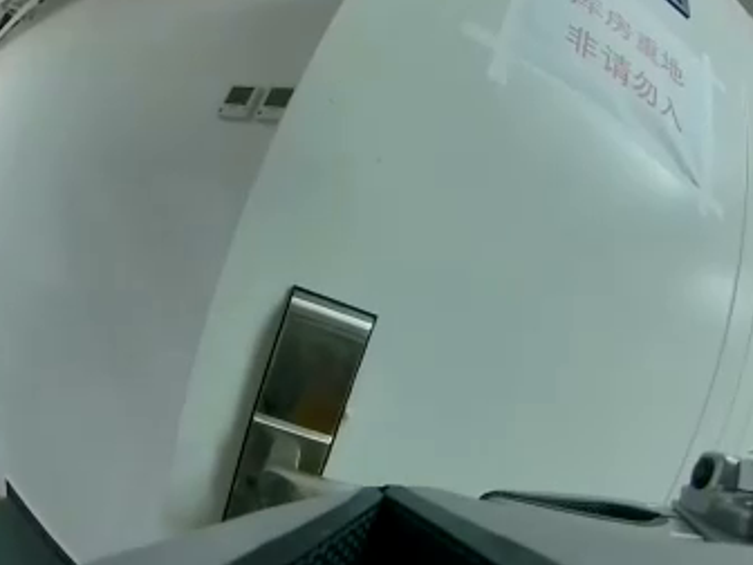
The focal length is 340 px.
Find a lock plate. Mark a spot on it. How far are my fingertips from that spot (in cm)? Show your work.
Where the fingertips would meet: pixel (392, 481), depth ≈ 11.0 cm
Lock plate: pixel (299, 397), depth ≈ 24.8 cm
Ahead = object depth - fingertip depth = 24.8 - 11.0 = 13.8 cm
Right of the fingertips ≈ -6.1 cm
Down from the fingertips ≈ 0.0 cm
Total distance = sqrt(ahead^2 + right^2 + down^2) = sqrt(13.8^2 + (-6.1)^2 + 0.0^2) = 15.1 cm
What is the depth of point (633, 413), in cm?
30.5
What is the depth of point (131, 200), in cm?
72.8
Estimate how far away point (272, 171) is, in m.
0.238
